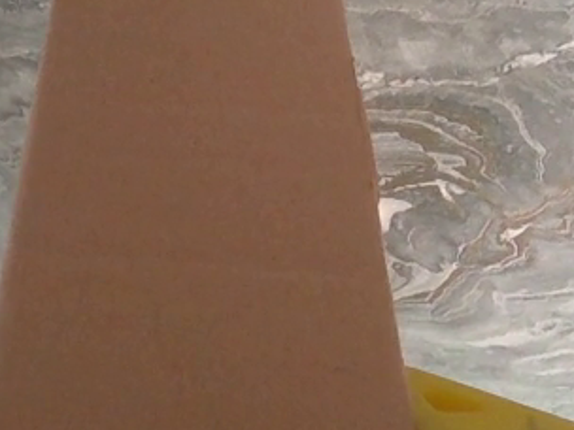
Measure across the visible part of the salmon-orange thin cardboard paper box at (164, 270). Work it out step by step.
True size ~ 4.0 cm
Edge pixels: (4, 270), (386, 270)
Size in the image = 386 - 4 = 382 px
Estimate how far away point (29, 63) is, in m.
0.21
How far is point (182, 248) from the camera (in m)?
0.08
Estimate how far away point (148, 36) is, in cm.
9.2
